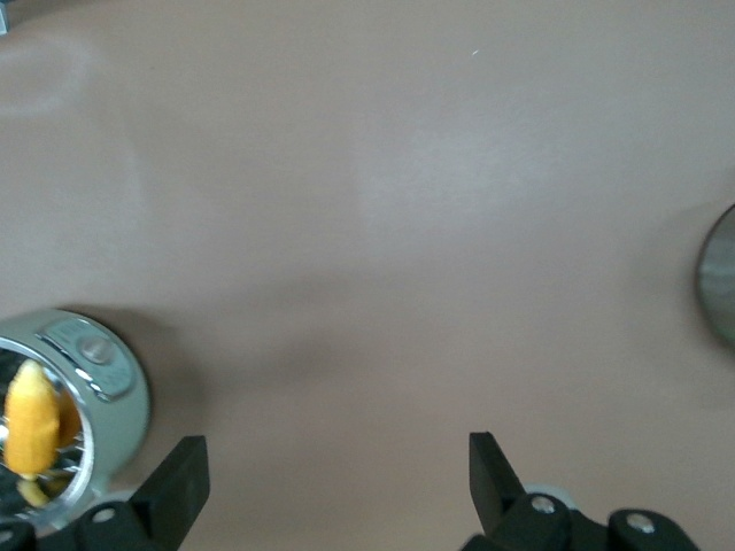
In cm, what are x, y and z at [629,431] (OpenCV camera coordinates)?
(35.3, 20.9, 59.9)

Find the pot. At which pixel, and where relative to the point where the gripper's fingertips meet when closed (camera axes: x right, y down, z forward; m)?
[109, 392], offset (-0.300, 0.077, 0.361)

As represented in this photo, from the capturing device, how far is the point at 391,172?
0.567m

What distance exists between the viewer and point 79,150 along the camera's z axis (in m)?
0.579

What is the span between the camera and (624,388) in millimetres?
592

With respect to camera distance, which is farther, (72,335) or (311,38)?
(311,38)

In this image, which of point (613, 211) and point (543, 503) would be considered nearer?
point (543, 503)

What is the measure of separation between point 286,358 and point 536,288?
0.347m

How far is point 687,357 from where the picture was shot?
0.582 meters

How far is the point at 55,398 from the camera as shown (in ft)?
1.697

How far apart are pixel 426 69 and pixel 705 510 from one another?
2.307ft

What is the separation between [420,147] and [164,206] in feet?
1.128

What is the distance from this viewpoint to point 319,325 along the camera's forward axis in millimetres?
599

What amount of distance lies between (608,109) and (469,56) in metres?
0.184

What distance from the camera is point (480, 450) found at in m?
0.139

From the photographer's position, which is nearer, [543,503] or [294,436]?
[543,503]

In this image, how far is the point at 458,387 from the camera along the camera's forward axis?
0.602 meters

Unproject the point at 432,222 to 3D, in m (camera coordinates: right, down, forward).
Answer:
(0.080, -0.071, 0.573)

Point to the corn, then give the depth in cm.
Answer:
[30, 419], 50.9 cm
